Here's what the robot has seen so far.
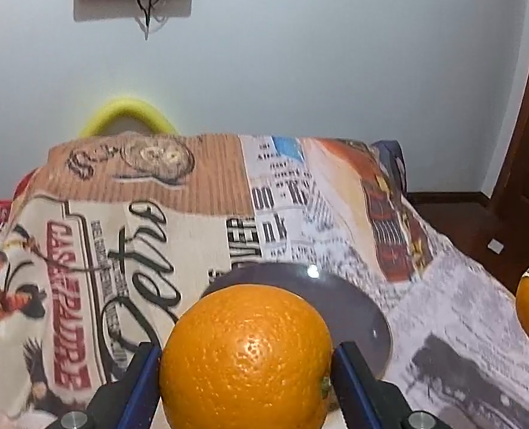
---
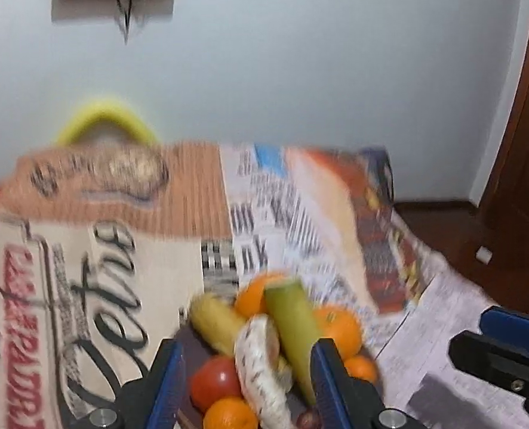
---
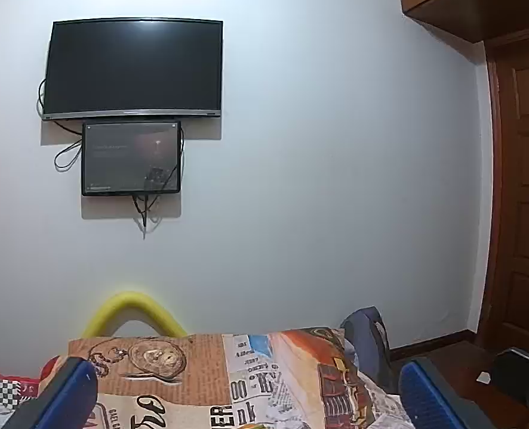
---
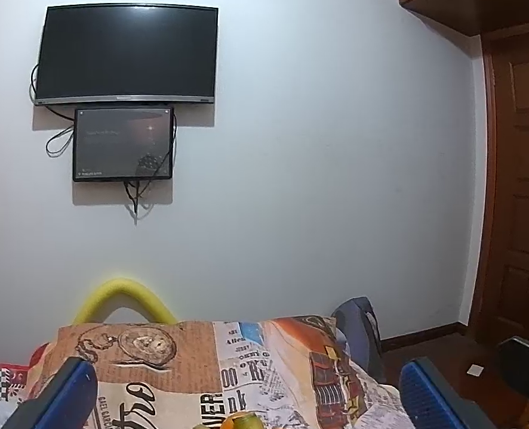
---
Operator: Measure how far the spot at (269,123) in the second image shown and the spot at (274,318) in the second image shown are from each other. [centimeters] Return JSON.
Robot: {"value_cm": 125.1}
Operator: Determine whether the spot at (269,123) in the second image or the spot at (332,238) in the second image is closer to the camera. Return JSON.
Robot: {"value": "spot at (332,238) in the second image"}
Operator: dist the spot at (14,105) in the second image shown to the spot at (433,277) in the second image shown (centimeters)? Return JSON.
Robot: {"value_cm": 133.6}
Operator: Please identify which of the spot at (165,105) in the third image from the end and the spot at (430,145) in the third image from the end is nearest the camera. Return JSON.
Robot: {"value": "spot at (165,105) in the third image from the end"}
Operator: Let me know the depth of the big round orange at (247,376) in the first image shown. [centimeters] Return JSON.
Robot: {"value_cm": 9.4}
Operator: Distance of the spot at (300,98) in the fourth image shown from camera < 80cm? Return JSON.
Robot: {"value": false}
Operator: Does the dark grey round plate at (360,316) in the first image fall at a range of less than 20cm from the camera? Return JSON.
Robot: {"value": false}
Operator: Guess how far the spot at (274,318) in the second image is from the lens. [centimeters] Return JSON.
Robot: {"value_cm": 28.7}
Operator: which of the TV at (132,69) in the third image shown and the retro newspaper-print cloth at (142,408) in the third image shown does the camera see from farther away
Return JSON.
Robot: {"value": "TV"}
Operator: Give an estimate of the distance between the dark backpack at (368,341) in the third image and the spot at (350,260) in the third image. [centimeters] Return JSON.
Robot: {"value_cm": 42.0}
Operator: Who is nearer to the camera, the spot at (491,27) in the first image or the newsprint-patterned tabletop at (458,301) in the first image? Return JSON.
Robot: {"value": "newsprint-patterned tabletop at (458,301) in the first image"}
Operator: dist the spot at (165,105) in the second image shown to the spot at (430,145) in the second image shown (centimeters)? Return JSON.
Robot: {"value_cm": 136.6}
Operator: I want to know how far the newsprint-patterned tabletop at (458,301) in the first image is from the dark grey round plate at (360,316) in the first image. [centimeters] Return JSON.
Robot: {"value_cm": 15.7}
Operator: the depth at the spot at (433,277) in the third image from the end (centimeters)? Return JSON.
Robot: {"value_cm": 47.9}
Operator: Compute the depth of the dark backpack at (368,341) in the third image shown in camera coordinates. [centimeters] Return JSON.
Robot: {"value_cm": 158.9}
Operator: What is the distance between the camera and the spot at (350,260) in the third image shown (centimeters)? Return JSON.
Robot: {"value_cm": 180.8}
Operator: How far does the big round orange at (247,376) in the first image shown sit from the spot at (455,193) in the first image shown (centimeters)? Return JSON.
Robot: {"value_cm": 233.4}
